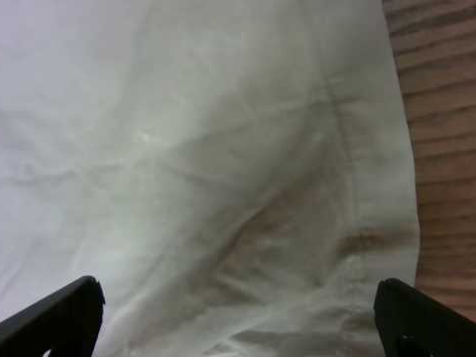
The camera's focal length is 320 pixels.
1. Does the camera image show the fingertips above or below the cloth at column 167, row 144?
In the camera image, the fingertips are below the cloth at column 167, row 144.
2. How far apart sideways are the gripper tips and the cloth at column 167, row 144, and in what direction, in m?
About 0.036 metres left.
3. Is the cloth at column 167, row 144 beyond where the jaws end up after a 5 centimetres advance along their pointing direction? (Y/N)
Y
